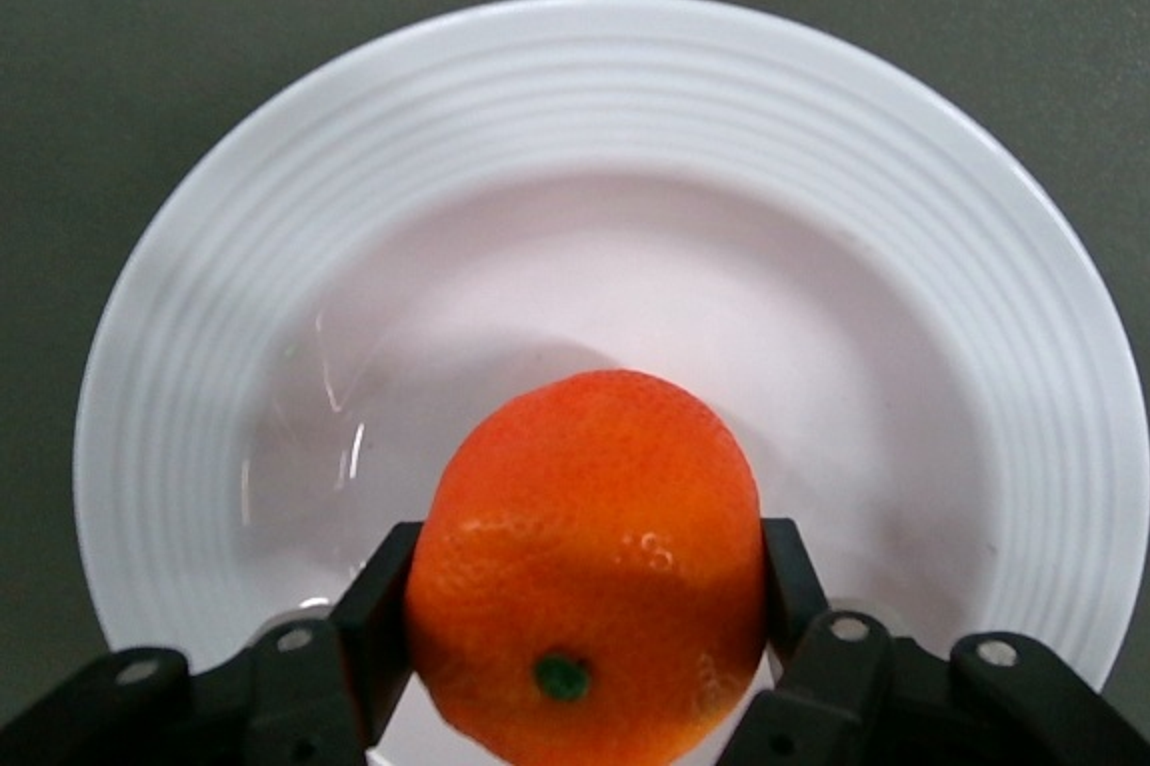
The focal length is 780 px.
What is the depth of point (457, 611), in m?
0.119
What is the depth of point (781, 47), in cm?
13.6
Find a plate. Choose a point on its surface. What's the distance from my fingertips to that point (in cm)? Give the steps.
Where the fingertips would meet: at (597, 587), depth ≈ 16.4 cm
Plate: at (959, 267), depth ≈ 14.7 cm
Forward = object depth - fingertip depth = 14.7 - 16.4 = -1.7 cm
Right of the fingertips ≈ 7.0 cm
Down from the fingertips ≈ -6.7 cm
Straight-line distance = √(forward² + right² + down²) = √((-1.7)² + 7.0² + (-6.7)²) = 9.8 cm
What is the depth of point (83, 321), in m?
0.186
